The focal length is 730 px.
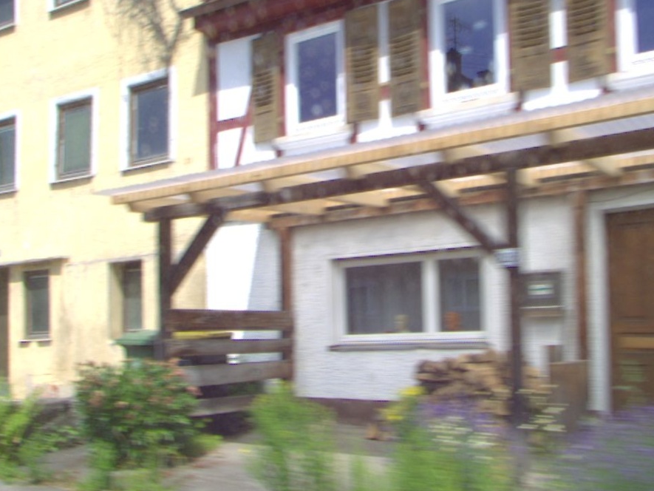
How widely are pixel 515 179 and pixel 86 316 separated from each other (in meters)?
7.09

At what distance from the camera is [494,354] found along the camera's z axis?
6757 millimetres

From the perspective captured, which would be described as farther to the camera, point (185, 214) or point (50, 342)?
point (50, 342)

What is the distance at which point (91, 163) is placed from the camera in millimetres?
10743

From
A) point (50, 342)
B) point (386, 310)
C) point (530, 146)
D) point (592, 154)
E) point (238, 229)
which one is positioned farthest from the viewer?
point (50, 342)

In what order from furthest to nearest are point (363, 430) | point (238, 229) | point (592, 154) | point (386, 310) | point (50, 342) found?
point (50, 342) > point (238, 229) > point (386, 310) > point (363, 430) > point (592, 154)

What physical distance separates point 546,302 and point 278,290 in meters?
3.21

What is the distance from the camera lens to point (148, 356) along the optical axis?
7.50 metres

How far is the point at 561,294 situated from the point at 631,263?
27.0 inches

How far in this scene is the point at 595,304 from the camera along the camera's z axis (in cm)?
657

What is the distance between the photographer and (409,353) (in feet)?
24.8

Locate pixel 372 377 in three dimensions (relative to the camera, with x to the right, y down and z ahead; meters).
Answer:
(0.50, 1.38, 7.76)

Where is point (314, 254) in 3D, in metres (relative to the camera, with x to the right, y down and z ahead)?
(-0.14, 0.10, 8.34)

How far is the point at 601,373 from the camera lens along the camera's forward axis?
6481mm

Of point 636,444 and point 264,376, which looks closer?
point 636,444

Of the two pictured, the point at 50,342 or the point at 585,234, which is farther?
the point at 50,342

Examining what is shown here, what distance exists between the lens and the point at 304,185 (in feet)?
20.8

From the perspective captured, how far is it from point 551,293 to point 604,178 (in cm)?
109

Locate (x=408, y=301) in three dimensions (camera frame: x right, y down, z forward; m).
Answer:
(0.93, 0.61, 8.19)

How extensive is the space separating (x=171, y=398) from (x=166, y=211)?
5.71 feet

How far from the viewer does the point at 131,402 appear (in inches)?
240

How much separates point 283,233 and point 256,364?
1.55 metres

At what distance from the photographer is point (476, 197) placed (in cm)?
717
